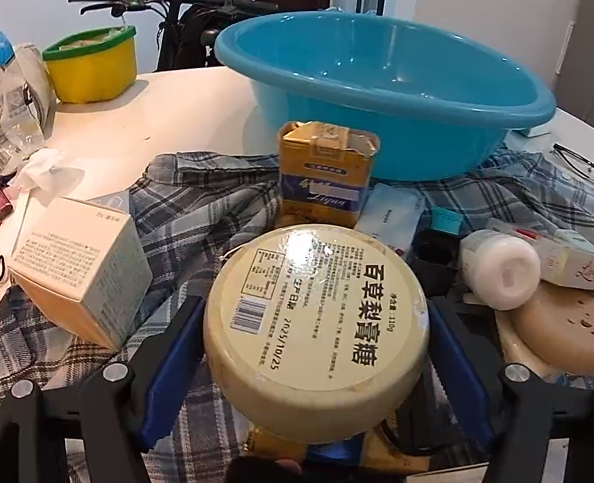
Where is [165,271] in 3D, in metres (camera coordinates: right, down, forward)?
(-0.084, 0.021, 0.216)

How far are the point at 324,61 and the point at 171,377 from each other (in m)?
0.452

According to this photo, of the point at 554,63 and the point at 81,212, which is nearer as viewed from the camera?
the point at 81,212

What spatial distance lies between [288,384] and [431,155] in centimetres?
22.5

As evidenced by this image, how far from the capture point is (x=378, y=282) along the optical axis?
0.349 feet

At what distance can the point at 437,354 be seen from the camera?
0.314 feet

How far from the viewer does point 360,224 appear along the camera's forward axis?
0.240m

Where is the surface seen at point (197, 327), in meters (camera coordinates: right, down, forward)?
(-0.030, 0.027, 0.103)

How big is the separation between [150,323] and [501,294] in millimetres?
192

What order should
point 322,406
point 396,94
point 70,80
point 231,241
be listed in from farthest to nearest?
point 70,80 → point 231,241 → point 396,94 → point 322,406

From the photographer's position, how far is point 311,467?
0.438ft

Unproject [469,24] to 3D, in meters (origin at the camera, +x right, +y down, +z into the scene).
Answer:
(0.808, -1.004, 1.285)

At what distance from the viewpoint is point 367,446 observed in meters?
0.138

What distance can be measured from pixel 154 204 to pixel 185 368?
215 millimetres

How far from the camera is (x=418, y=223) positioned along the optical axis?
249 millimetres

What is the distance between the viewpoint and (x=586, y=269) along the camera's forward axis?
0.159 metres

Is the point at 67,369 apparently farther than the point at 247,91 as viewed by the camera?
No

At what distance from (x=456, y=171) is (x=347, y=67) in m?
0.249

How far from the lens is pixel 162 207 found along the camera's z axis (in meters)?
0.276

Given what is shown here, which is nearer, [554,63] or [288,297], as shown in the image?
[288,297]

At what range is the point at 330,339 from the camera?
94 mm

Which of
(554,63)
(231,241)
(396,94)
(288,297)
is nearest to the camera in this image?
(288,297)

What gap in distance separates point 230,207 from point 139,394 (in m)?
0.189
